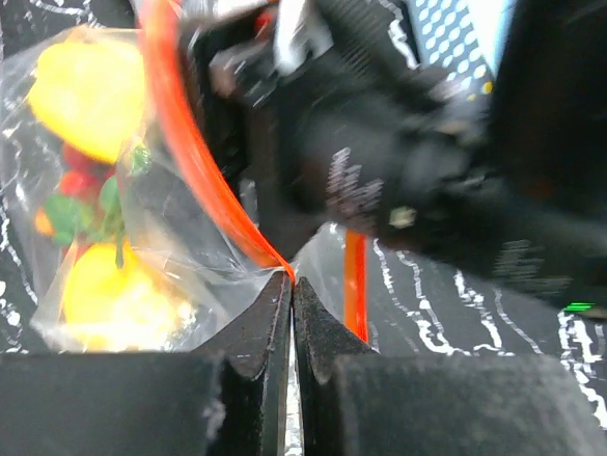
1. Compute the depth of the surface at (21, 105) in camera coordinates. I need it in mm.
Its depth is about 278 mm.
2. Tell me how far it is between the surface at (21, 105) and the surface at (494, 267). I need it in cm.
~31.4 cm
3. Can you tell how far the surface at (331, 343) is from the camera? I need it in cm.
8.3 cm from the camera.
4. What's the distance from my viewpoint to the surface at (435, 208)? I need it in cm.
Maybe 11.8 cm.
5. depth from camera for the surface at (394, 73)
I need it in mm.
That's 128 mm.
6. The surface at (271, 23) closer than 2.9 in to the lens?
No.
